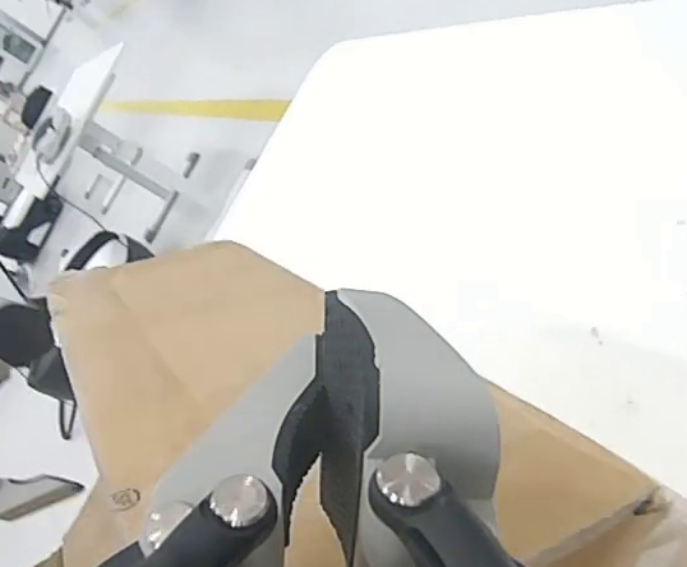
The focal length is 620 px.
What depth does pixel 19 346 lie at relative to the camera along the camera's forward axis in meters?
0.38

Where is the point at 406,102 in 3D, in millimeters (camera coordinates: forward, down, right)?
(622, -176, 58)

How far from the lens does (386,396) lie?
96mm

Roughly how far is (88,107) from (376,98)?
1.67m

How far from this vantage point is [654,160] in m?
0.38

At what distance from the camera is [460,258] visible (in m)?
0.47

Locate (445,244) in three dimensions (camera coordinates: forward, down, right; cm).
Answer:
(48.9, -2.9, 7.6)

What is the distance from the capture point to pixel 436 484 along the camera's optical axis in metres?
0.08

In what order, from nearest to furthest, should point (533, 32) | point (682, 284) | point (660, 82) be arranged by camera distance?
point (682, 284) → point (660, 82) → point (533, 32)

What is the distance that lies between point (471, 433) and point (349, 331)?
0.100 ft

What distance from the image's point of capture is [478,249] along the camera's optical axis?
459mm

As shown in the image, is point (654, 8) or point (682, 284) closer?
point (682, 284)

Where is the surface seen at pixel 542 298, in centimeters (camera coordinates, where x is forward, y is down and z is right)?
(39.5, 1.0, 12.4)

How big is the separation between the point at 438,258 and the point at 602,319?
0.16 metres

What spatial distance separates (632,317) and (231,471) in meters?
0.31

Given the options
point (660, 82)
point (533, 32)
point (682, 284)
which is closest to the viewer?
point (682, 284)

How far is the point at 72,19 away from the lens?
245.02 inches

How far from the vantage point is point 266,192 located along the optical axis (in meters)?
0.78

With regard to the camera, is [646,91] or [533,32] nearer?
[646,91]

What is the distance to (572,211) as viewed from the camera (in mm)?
408

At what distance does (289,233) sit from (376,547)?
0.61m

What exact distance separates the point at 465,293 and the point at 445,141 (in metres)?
0.16
